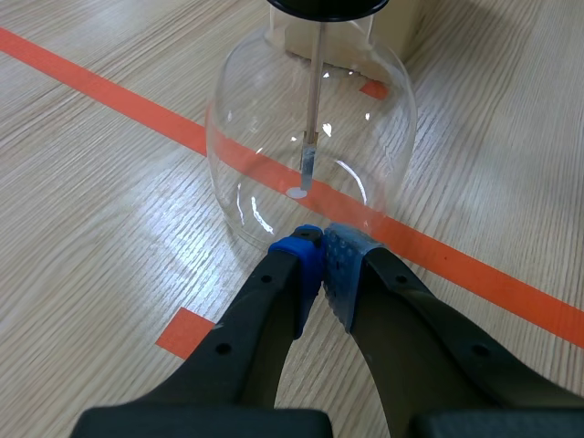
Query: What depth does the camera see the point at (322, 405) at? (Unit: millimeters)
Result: around 151 millimeters
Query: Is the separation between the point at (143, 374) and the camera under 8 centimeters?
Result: no
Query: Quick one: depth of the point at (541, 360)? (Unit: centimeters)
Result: around 16.5 centimeters
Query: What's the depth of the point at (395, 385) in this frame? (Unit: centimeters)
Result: around 8.7 centimeters
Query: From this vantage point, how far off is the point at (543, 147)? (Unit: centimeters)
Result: around 24.1 centimeters
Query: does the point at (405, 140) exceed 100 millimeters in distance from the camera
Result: yes
